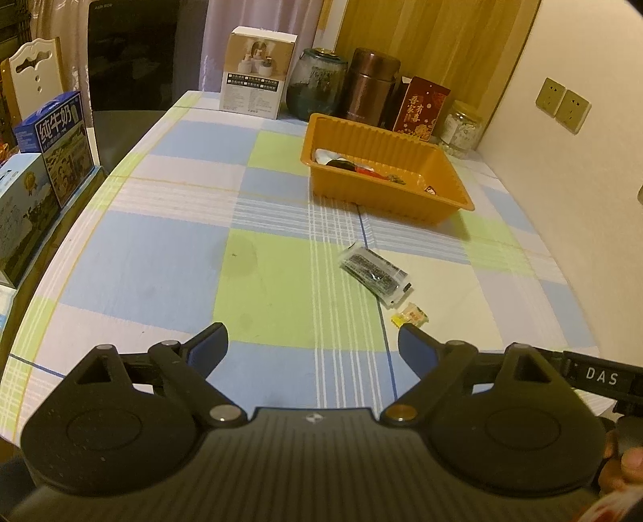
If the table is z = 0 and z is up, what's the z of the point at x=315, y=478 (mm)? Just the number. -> 199
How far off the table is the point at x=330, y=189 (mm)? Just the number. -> 16
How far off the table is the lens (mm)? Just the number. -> 255
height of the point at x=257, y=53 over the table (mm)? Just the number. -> 143
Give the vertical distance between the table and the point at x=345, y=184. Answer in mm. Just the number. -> 34
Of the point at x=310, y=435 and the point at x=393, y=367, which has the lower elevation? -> point at x=393, y=367
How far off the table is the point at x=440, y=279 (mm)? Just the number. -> 0
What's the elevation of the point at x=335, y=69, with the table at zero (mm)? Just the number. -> 133
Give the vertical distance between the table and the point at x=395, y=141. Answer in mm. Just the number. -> 50
